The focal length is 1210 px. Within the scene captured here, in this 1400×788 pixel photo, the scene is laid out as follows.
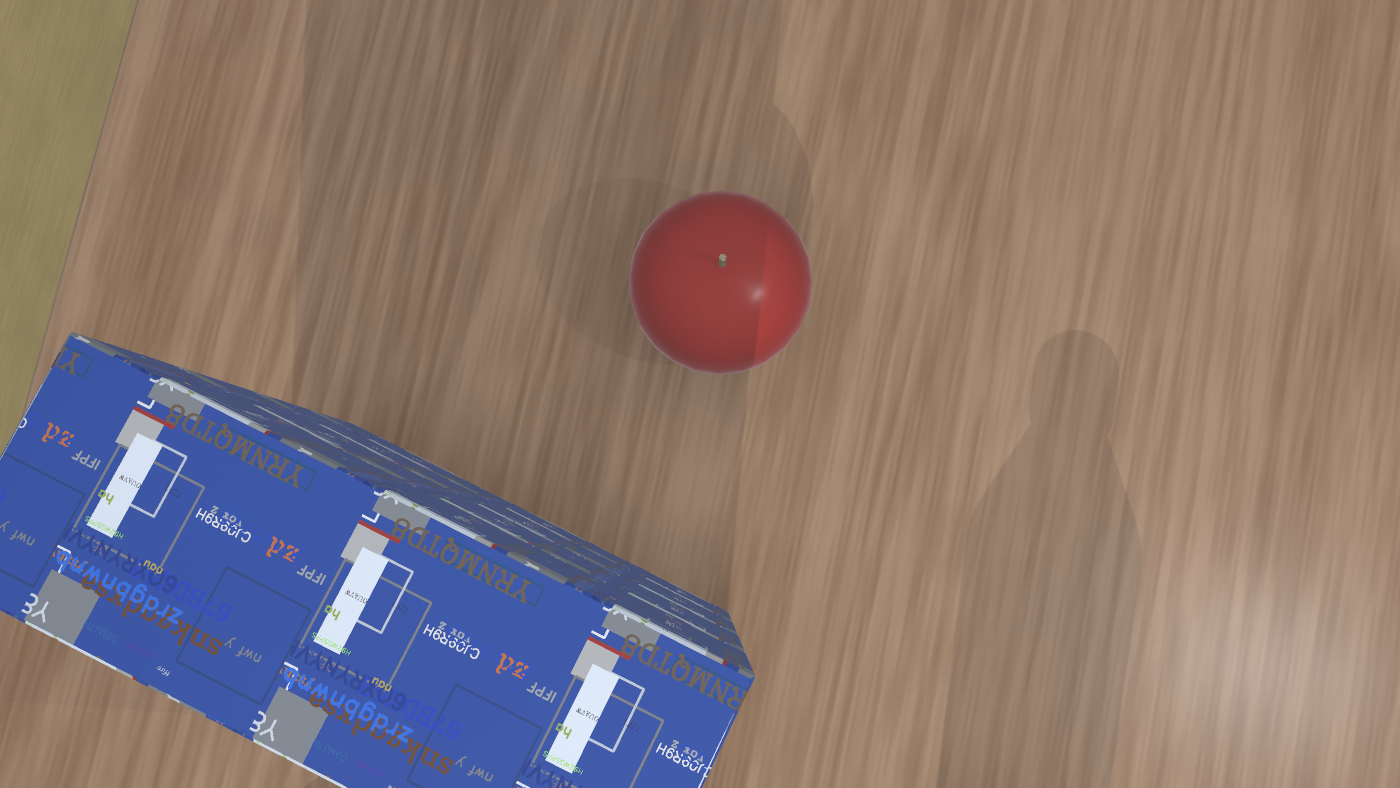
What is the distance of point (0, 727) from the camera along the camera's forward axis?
0.46 metres

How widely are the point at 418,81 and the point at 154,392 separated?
268mm

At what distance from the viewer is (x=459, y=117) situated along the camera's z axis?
490 millimetres

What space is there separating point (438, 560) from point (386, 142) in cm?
28.3

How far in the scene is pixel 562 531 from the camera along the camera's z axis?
0.45 m

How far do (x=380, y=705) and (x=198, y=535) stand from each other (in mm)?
52

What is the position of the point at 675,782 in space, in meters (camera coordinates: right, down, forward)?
(-0.005, 0.080, 0.247)

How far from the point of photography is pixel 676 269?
422mm

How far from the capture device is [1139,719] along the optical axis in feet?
1.52

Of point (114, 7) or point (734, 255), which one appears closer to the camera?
point (734, 255)

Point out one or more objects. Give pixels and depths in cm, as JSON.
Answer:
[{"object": "box", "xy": [346, 593], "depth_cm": 25.1}]

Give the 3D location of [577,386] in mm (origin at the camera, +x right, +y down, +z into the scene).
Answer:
(-49, -3, 477)

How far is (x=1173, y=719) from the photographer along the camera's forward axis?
0.46 m

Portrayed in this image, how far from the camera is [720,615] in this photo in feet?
1.35

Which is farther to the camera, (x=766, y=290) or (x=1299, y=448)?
(x=1299, y=448)

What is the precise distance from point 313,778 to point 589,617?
0.26 meters

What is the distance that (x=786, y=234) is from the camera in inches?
16.99

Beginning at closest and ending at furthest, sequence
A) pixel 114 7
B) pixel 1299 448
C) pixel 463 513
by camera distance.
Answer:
pixel 463 513, pixel 1299 448, pixel 114 7
